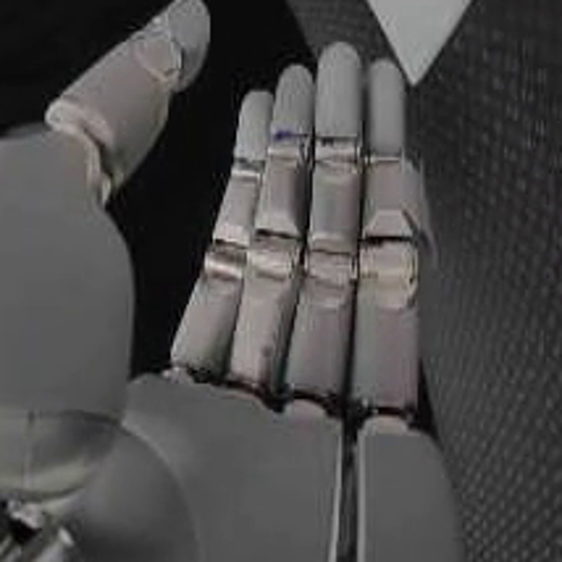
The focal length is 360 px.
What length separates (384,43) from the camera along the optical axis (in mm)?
219

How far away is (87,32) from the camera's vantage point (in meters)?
0.709

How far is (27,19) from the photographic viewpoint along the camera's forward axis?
2.281 ft

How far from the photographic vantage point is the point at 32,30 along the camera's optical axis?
69.5cm

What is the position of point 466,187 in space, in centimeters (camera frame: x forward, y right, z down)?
(19.9, 11.0, -3.6)

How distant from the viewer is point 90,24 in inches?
28.11

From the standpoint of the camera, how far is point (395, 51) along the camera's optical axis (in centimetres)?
21.0

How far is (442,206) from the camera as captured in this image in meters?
0.229

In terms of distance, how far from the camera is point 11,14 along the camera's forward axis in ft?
2.264

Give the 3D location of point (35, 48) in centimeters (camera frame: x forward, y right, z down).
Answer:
(69.1, -63.9, -49.2)

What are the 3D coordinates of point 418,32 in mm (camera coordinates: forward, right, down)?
(178, 85, -103)

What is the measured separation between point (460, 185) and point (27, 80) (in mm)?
962

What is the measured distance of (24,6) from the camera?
698 millimetres
